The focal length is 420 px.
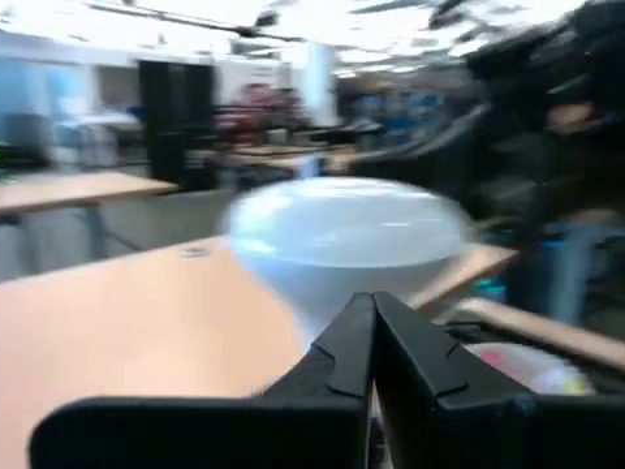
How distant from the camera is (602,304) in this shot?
7.575 ft

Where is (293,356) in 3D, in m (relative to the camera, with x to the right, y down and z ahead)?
(-0.029, 0.197, 0.683)

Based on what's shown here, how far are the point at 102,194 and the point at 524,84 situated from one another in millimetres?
2180

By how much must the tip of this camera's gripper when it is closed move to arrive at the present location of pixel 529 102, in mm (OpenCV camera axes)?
(107, -95, 124)

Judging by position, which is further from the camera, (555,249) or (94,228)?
(94,228)

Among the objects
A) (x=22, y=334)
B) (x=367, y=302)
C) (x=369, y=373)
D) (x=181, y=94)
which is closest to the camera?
(x=369, y=373)

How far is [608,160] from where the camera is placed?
0.241 metres

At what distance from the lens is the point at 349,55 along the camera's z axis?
4.978m

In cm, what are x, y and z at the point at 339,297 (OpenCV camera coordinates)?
(0.8, 2.0, 13.1)

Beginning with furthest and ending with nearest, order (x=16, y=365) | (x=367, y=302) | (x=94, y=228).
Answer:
(x=94, y=228) > (x=16, y=365) > (x=367, y=302)

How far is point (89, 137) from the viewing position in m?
4.132

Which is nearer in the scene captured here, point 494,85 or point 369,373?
point 369,373

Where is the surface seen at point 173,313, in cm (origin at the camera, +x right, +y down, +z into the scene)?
(-26.6, 15.3, 83.0)

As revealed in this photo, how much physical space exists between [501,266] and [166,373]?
87.4 cm

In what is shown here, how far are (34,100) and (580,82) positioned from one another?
4.746 meters

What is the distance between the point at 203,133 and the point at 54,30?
5.572 feet

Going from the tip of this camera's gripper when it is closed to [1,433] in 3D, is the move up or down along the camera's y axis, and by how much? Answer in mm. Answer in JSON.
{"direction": "down", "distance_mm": 216}

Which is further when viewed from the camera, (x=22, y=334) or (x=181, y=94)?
(x=181, y=94)

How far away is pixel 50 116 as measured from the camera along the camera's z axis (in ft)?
13.274

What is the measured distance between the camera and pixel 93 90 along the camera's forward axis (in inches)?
164.74

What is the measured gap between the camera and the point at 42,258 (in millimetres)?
2588

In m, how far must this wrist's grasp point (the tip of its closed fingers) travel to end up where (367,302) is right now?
0.014

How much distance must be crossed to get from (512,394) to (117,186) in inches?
96.95

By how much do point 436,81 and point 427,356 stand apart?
18.063 feet

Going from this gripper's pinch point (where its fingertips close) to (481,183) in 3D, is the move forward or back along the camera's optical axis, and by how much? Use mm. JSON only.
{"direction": "forward", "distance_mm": 127}

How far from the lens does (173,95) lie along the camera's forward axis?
3.711m

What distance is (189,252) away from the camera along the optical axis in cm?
119.1
